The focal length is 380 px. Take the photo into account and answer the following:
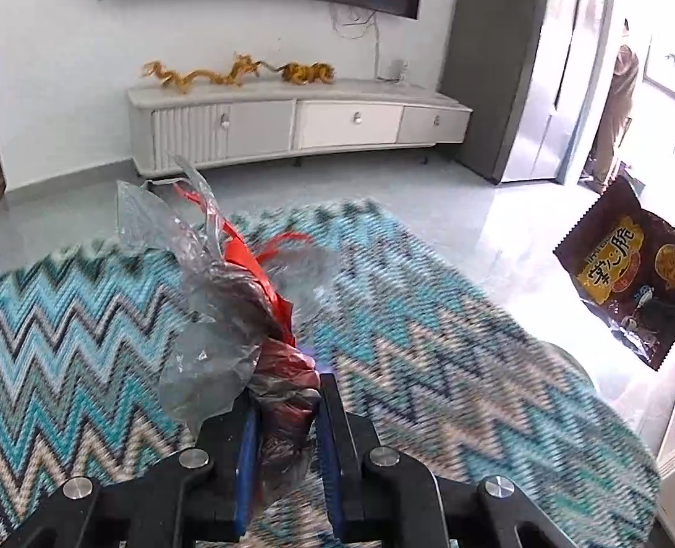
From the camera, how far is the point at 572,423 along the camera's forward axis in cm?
29.6

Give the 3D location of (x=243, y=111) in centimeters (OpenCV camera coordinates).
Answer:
(-34.1, -62.1, 132.0)

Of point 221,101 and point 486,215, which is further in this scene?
point 486,215

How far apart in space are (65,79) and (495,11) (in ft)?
7.131

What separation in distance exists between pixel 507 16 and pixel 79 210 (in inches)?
92.25

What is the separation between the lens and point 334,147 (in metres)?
1.692

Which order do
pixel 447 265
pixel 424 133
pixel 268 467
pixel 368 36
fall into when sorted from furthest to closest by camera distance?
1. pixel 424 133
2. pixel 368 36
3. pixel 447 265
4. pixel 268 467

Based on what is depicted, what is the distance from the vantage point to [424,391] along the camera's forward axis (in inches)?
11.99

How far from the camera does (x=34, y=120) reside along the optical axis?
105.0cm

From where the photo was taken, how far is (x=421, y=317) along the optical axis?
14.79 inches

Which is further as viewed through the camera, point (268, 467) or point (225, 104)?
point (225, 104)

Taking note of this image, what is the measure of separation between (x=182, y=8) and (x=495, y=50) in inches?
64.88

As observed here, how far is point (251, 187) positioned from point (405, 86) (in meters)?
1.134

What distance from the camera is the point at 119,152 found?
1.363 metres

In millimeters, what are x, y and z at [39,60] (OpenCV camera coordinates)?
(-1066, -831, 921)

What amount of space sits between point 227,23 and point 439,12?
131.3 cm

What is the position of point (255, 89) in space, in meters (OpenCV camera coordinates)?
(-0.301, -0.728, 1.347)

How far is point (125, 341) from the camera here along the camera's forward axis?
282 mm

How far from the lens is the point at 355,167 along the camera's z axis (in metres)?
1.872

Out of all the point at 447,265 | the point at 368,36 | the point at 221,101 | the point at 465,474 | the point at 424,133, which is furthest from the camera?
the point at 424,133

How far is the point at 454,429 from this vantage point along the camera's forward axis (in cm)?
28.0

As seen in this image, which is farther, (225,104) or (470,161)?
(470,161)

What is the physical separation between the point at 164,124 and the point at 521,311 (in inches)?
54.79
